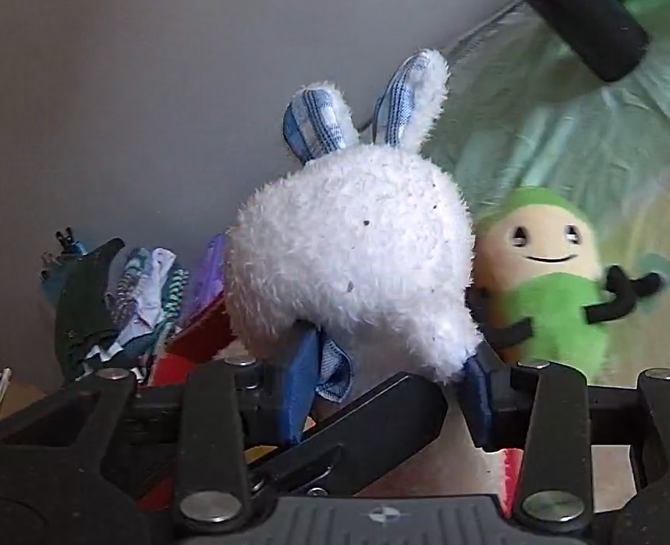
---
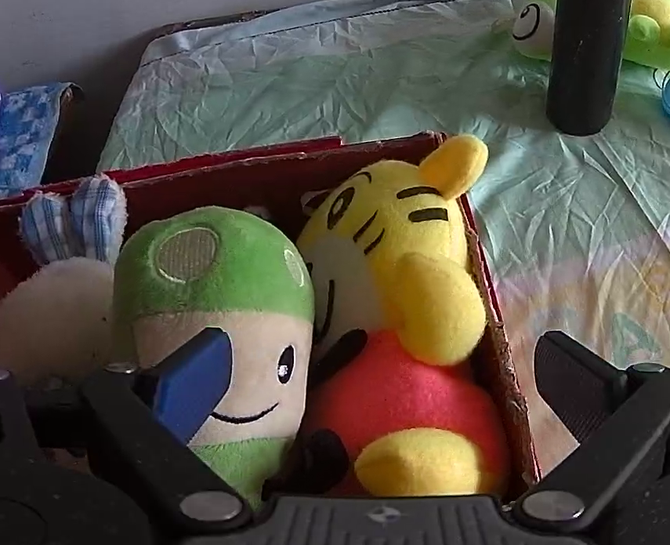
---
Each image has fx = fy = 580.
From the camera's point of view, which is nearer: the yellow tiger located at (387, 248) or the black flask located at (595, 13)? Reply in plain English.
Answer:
Pretty sure it's the yellow tiger.
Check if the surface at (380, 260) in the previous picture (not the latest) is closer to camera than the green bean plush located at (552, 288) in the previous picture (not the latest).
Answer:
yes
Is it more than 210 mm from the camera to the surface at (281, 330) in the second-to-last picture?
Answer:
no
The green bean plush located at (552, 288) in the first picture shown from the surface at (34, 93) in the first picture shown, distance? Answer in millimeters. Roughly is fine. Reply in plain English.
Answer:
My estimate is 886 mm.
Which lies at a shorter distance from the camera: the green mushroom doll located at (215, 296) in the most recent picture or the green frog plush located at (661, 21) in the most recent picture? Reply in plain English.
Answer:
The green mushroom doll is closer.
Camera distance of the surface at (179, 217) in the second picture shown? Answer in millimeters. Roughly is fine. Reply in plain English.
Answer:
About 205 mm.
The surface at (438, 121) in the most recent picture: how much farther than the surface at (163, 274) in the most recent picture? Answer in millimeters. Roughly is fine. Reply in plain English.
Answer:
Estimated 285 mm.
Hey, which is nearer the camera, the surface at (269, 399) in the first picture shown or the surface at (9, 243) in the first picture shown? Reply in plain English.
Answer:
It looks like the surface at (269, 399) in the first picture shown is nearer.
